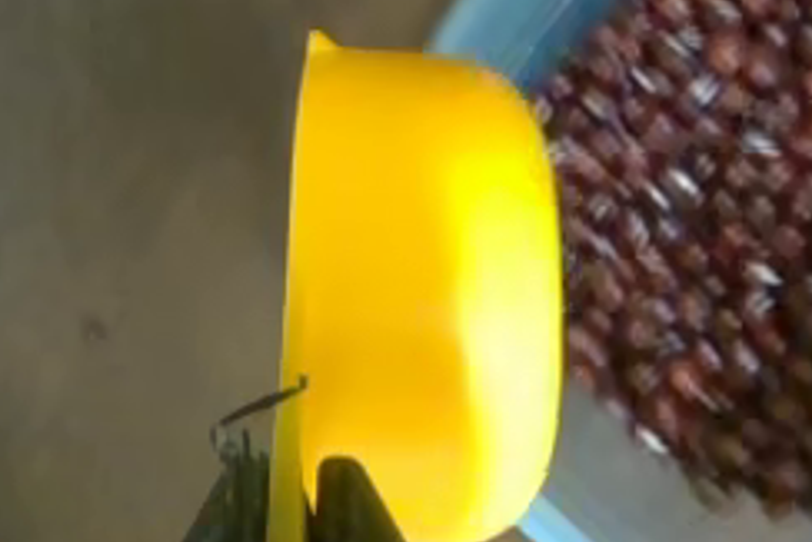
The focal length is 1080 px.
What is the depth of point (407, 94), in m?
0.13
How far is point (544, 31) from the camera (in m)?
0.19
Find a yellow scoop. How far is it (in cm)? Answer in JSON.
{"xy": [424, 224], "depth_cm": 11.5}
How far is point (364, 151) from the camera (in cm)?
11.9
